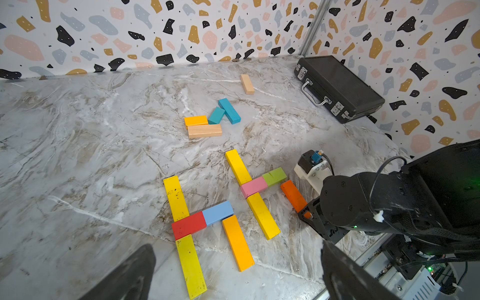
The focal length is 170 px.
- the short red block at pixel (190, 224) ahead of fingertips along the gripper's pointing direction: 17 centimeters
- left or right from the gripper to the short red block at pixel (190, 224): left
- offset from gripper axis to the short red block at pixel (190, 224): 9 centimeters left; 17 centimeters down
